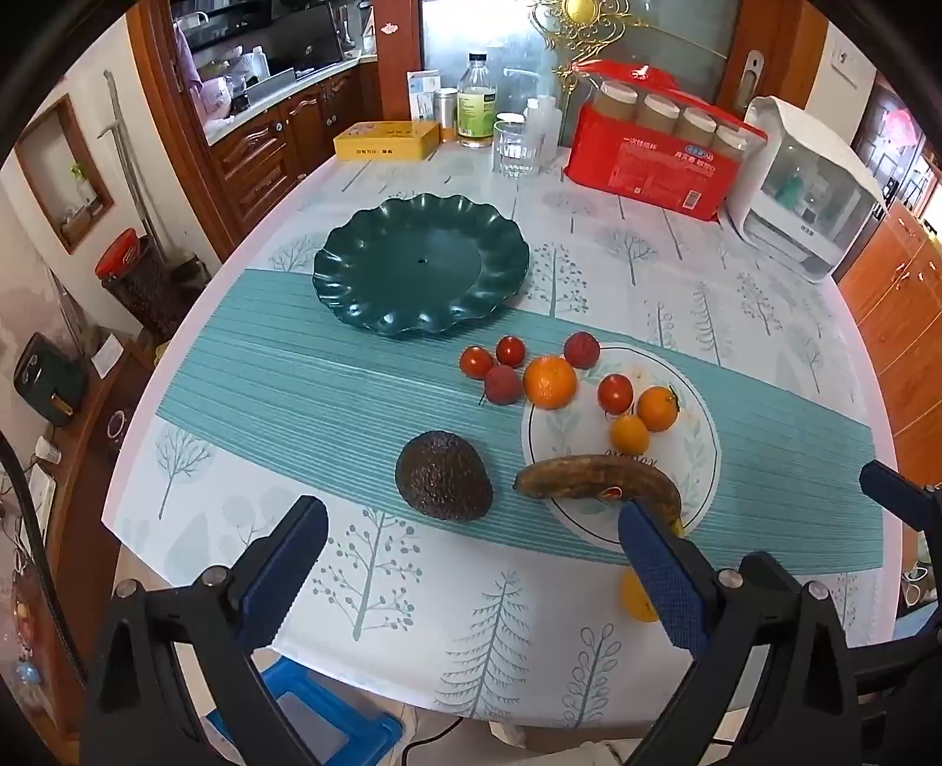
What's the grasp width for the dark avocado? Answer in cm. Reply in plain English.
Something like 6.3 centimetres.
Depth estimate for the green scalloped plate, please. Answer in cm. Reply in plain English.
It's about 39.1 centimetres away.
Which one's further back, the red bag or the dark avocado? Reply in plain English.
It's the red bag.
